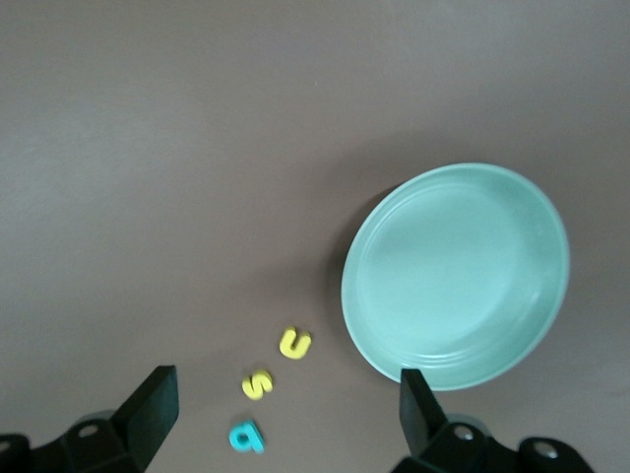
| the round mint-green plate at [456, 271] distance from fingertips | 21.9 centimetres |
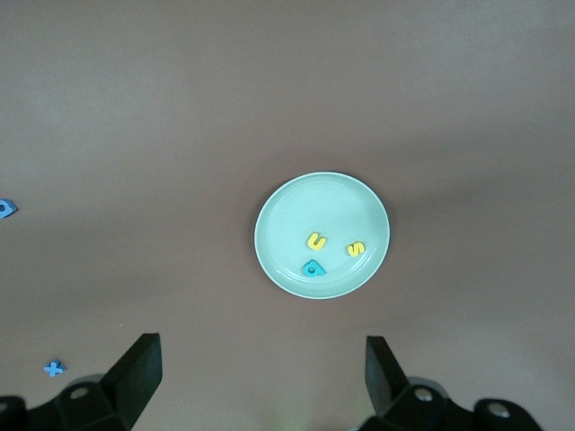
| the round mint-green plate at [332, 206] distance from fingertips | 36.7 centimetres |
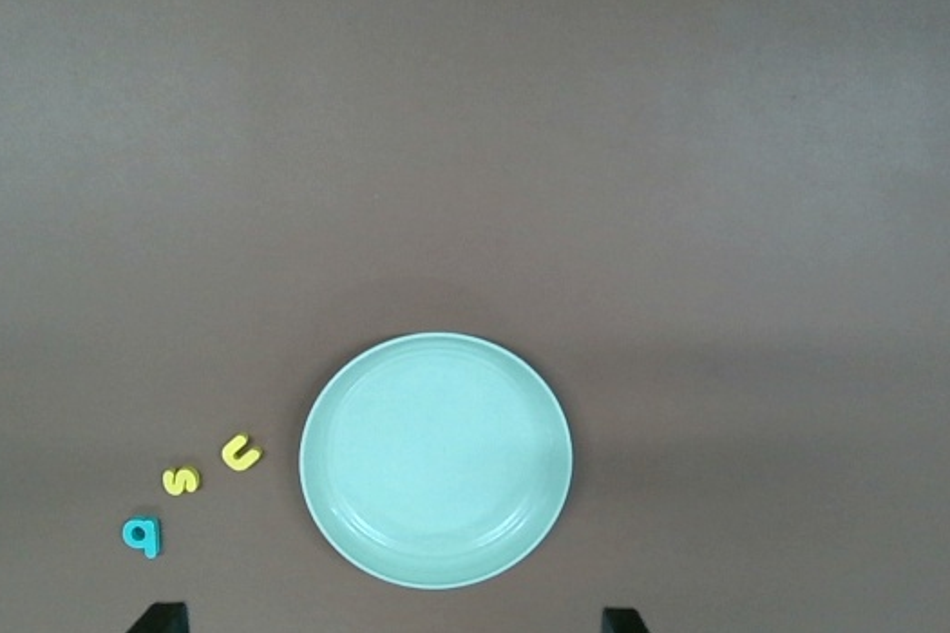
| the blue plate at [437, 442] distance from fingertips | 36.4 centimetres |
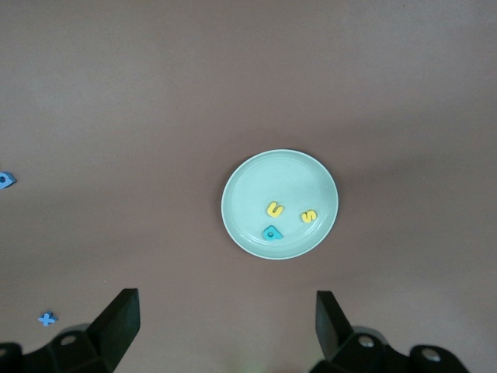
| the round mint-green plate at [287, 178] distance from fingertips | 36.6 centimetres |
